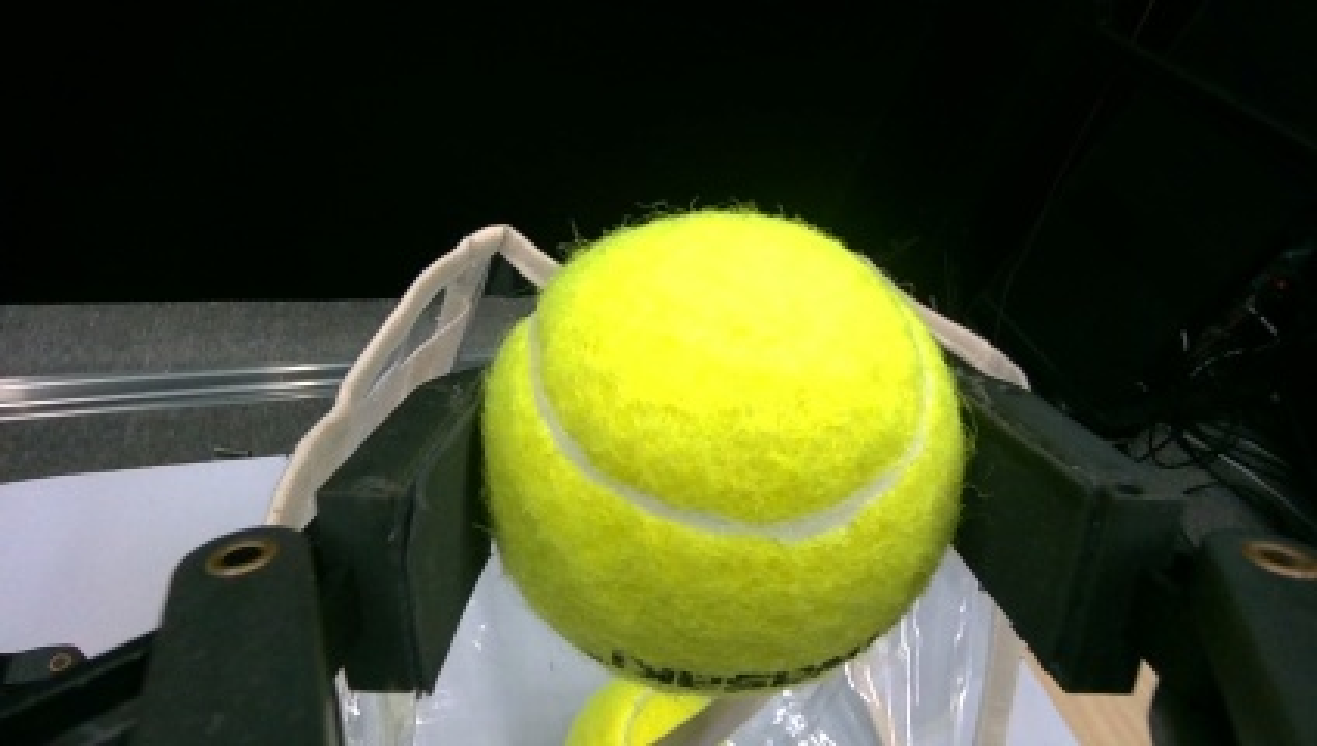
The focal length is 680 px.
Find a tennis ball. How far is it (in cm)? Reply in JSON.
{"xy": [719, 421], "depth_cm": 5.6}
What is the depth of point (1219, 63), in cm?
101.2
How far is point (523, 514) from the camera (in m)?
0.07
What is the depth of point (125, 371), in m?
1.19
